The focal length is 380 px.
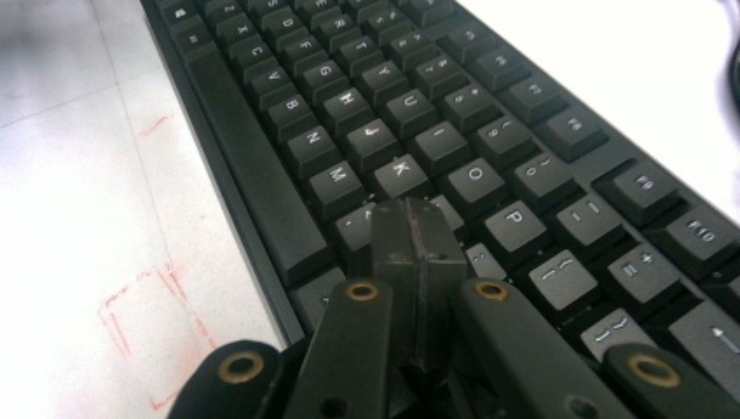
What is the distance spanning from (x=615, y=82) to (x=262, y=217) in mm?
161

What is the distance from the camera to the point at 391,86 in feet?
0.47

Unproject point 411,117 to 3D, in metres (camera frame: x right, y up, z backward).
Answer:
(0.015, 0.032, -0.134)

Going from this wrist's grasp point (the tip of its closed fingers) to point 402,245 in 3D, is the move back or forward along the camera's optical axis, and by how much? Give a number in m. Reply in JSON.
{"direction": "back", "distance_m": 0.033}

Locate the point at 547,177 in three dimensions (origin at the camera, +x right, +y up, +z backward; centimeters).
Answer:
(5.5, 1.0, -11.7)

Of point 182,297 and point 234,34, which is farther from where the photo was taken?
point 234,34

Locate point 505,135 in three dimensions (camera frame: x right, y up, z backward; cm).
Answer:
(4.6, 2.5, -12.7)

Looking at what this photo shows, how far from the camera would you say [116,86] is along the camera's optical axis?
0.606ft

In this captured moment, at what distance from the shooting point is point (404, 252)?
77mm

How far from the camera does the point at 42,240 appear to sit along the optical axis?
143 mm

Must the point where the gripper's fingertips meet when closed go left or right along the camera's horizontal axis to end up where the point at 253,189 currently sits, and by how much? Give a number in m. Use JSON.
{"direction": "left", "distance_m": 0.048}

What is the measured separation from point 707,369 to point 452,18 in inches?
5.89

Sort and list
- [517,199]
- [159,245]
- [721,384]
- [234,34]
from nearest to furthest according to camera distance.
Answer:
[721,384] < [517,199] < [159,245] < [234,34]

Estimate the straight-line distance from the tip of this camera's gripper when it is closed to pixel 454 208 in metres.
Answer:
0.02

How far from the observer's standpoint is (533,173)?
119 mm

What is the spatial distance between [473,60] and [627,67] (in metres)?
0.08

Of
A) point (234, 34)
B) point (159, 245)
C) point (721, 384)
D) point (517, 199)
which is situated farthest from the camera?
point (234, 34)

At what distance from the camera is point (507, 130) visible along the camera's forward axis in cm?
12.8

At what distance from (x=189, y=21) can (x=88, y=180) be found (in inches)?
3.37

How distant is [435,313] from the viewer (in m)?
0.07

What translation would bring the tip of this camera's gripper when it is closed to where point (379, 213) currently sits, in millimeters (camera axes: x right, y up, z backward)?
(-6, 5, 21)

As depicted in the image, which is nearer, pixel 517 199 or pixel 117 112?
pixel 517 199

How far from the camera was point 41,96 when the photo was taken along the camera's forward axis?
18.4cm

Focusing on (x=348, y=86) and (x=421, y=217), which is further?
(x=348, y=86)

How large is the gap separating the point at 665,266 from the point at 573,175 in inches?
1.41

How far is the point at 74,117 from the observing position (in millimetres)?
176

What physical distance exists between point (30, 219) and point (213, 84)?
3.51 inches
